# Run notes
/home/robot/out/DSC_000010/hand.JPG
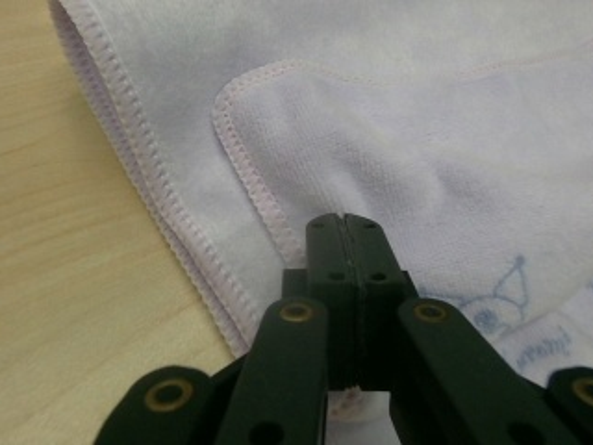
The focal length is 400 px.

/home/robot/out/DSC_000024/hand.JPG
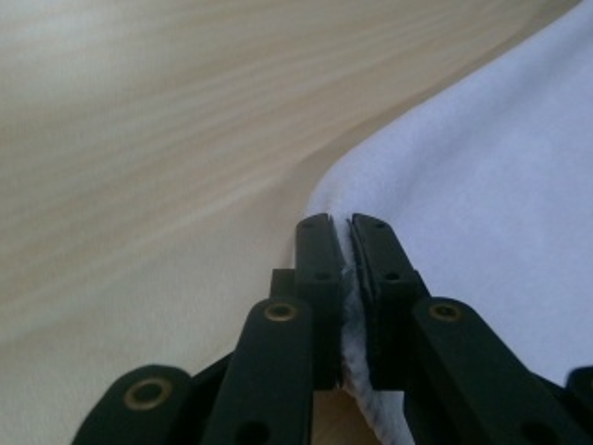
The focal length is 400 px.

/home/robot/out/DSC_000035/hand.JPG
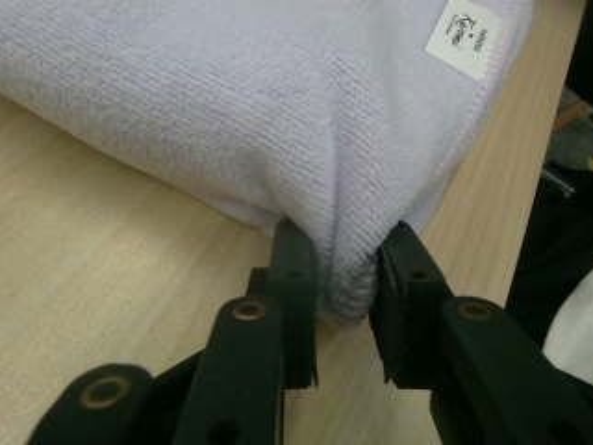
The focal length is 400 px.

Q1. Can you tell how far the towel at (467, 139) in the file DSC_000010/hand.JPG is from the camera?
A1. 15.2 centimeters

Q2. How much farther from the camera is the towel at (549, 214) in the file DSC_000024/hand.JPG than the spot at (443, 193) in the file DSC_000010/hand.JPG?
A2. 4.4 centimeters

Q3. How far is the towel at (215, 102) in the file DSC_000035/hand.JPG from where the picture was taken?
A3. 9.7 centimeters

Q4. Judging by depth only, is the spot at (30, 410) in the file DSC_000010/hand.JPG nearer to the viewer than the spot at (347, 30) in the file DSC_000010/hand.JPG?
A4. yep

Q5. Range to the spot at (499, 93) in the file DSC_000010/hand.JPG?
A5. 17.2 centimeters

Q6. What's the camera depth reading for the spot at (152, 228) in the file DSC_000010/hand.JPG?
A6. 10.4 centimeters

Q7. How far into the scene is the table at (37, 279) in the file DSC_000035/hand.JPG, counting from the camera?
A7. 10.8 centimeters

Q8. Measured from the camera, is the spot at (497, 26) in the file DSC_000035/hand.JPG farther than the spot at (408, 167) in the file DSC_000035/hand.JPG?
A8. yep

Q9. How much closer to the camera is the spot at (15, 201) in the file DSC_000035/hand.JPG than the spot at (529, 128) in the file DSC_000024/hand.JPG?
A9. 8.2 centimeters

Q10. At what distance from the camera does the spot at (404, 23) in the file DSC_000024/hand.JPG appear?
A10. 22.9 centimeters

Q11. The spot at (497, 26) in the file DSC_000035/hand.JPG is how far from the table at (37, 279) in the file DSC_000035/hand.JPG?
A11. 19.3 centimeters

